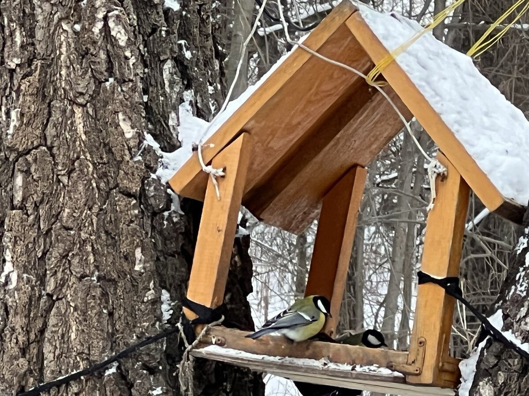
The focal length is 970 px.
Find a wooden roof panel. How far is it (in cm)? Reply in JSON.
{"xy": [332, 163], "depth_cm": 176.7}
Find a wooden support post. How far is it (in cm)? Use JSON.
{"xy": [433, 293], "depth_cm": 132.4}
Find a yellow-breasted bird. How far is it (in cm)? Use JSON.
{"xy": [299, 320], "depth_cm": 140.0}
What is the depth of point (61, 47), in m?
1.554
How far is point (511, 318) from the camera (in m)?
1.279
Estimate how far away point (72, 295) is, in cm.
149.8
